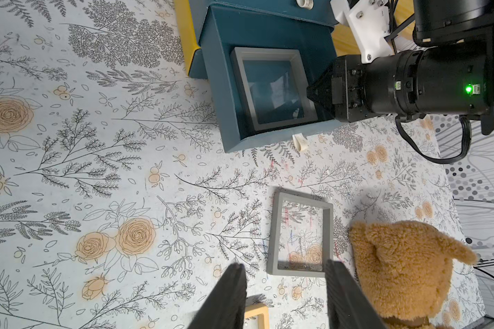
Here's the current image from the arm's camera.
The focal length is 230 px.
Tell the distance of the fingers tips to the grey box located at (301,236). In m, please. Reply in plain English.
It's 0.307 meters.

